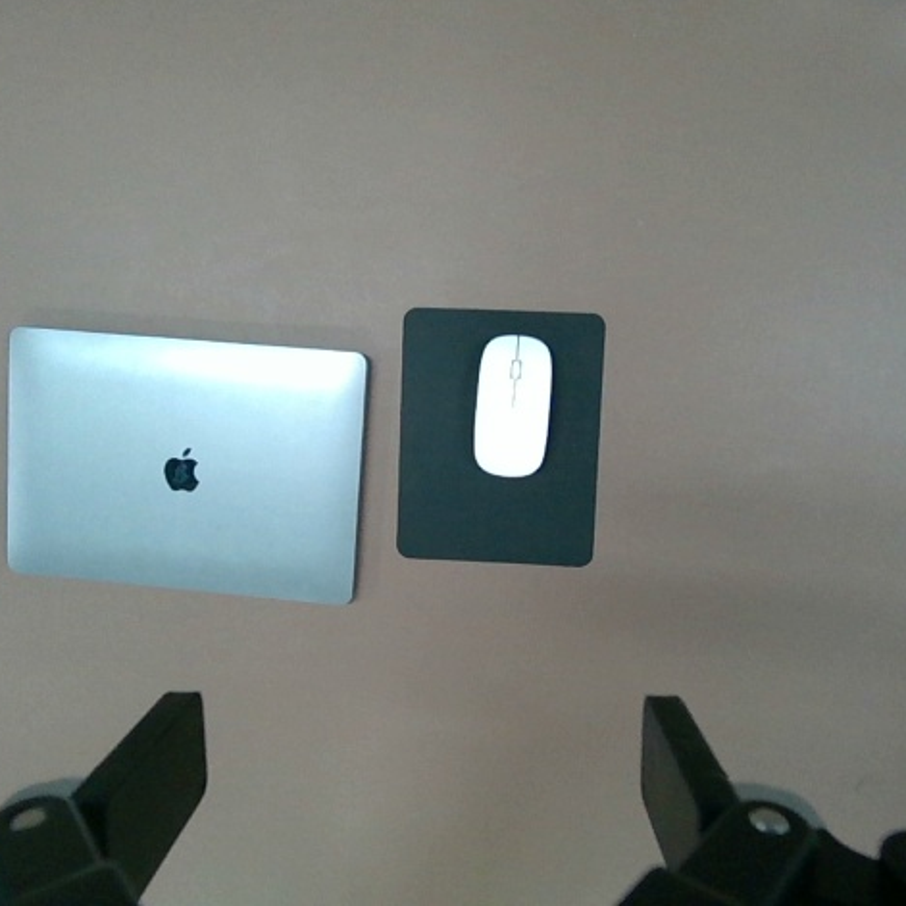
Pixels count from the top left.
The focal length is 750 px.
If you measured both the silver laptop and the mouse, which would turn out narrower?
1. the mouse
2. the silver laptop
1
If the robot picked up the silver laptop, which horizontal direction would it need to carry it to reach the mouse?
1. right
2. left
1
